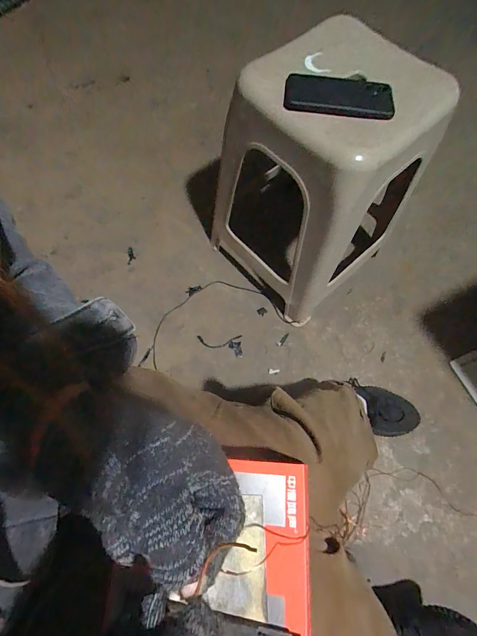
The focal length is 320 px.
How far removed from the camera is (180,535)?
5.54 inches

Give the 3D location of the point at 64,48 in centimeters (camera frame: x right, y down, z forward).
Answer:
(-56.1, -86.5, 102.5)

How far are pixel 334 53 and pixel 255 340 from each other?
60.1 centimetres

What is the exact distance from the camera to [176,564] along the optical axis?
13.8 cm

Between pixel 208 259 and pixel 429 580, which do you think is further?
pixel 208 259

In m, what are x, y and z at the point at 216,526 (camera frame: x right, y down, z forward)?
(-0.012, 0.111, 0.170)

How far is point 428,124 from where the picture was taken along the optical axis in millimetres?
532

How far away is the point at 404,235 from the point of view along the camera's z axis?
3.239ft

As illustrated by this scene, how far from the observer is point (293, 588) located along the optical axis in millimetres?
225

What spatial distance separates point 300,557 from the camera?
23.0cm

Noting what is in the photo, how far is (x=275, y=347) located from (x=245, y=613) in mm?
615

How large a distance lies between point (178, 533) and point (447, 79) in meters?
0.723

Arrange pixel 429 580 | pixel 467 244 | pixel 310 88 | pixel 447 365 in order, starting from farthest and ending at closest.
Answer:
pixel 467 244
pixel 447 365
pixel 429 580
pixel 310 88

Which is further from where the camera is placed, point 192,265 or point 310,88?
point 192,265

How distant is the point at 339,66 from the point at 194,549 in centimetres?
76.1

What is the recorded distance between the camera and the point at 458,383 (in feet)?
2.631

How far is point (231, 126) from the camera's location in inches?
22.45

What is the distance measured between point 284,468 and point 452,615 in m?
0.554

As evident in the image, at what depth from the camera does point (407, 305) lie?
2.865 ft

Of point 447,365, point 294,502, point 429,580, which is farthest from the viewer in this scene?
point 447,365

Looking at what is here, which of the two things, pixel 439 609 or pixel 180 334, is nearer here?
pixel 439 609

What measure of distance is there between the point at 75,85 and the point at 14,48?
0.716ft

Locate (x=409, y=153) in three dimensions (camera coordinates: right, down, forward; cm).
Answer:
(27.8, -26.7, 51.9)
